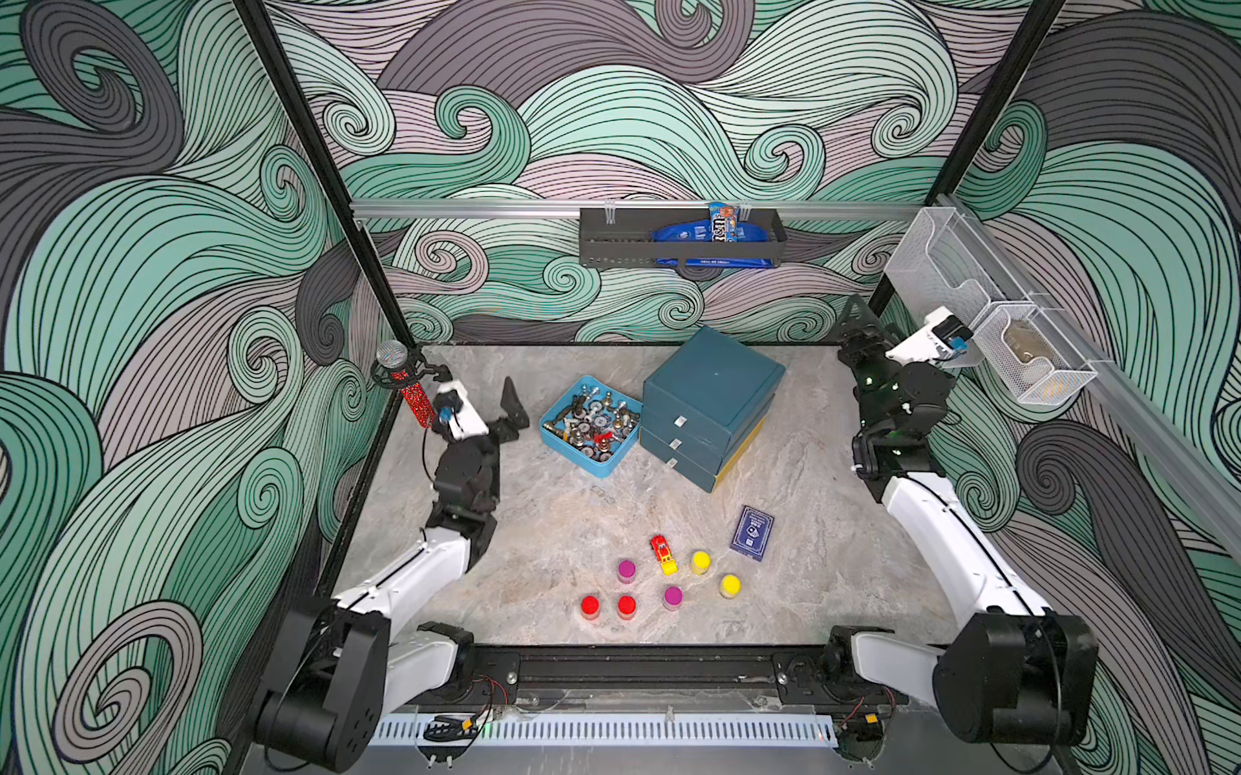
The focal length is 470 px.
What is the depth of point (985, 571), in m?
0.445
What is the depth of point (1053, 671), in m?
0.419
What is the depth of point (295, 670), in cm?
41.3
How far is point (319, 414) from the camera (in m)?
0.903
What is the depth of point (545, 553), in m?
0.885
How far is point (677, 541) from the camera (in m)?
0.899
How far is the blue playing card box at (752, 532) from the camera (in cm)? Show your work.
Physical span ≈ 9.2 cm
Edges: (745, 555), (758, 509)
Span in the image = sqrt((758 - 745)^2 + (555 - 509)^2) = 48 px
Distance = focal length * physical span / span in the image = 470 * 9.2 / 48 = 90.1 cm
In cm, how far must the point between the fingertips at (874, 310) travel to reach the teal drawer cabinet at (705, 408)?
30.2
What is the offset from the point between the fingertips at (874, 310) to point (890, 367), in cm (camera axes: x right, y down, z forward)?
-2.1, 9.0, -7.9
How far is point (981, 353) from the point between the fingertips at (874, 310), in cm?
18.3
